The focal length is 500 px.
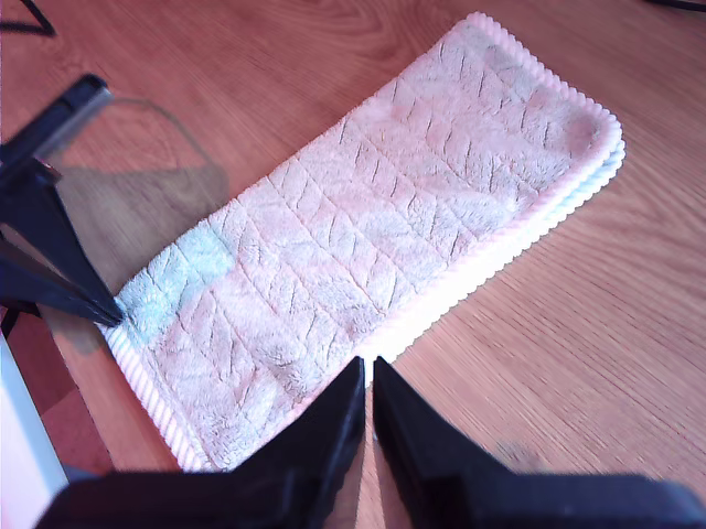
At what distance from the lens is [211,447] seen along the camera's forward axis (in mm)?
228

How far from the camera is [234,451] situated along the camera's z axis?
0.737 ft

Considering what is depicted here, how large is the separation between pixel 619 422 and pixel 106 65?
1.393ft

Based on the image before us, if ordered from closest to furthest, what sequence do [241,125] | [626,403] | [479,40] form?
[626,403] → [479,40] → [241,125]

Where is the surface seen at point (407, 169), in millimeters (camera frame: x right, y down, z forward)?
(26, -55, 280)

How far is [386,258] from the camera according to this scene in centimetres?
25.8

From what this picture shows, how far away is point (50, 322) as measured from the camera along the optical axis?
0.294 m

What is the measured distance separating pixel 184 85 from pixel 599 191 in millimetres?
291

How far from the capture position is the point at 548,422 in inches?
8.65

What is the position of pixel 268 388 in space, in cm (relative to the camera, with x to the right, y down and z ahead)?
(-4.4, 5.8, 23.7)

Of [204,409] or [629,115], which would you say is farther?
[629,115]

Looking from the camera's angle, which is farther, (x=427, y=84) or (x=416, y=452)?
(x=427, y=84)

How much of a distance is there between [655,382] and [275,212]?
0.676ft

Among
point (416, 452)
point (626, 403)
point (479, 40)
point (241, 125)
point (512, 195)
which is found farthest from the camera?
point (241, 125)

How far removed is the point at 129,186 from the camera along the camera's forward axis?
13.08 inches

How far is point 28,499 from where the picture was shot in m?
0.245

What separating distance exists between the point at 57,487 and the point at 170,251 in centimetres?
13.3

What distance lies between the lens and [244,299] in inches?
10.37

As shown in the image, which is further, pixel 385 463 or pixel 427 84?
pixel 427 84

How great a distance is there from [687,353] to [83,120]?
1.000 ft

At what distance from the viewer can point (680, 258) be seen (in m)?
0.242

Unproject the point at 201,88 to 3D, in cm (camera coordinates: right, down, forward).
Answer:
(-11.5, -12.9, 36.3)
